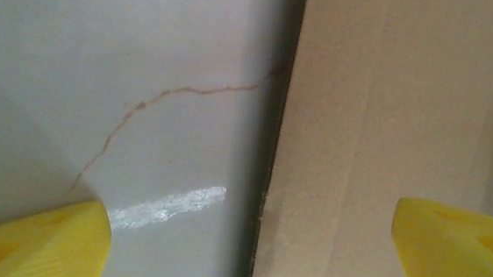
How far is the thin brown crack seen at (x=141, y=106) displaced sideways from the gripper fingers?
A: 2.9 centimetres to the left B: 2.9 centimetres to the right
A
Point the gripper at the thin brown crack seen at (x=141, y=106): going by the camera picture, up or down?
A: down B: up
B
